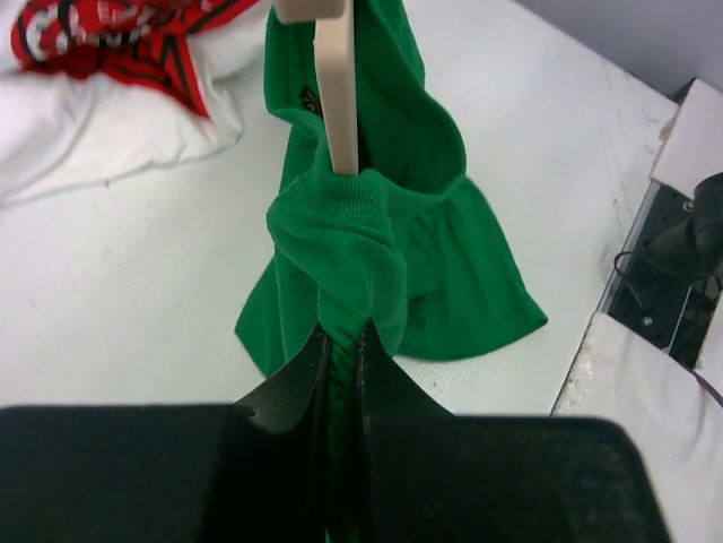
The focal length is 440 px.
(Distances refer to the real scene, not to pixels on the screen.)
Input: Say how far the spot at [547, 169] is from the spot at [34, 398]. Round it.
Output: 23 inches.
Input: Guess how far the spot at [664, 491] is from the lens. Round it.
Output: 17 inches.
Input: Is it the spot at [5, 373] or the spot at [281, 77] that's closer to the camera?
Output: The spot at [281, 77].
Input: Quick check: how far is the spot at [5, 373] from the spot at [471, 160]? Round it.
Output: 20 inches.
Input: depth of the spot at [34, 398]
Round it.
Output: 14 inches.
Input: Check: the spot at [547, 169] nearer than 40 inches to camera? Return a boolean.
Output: True
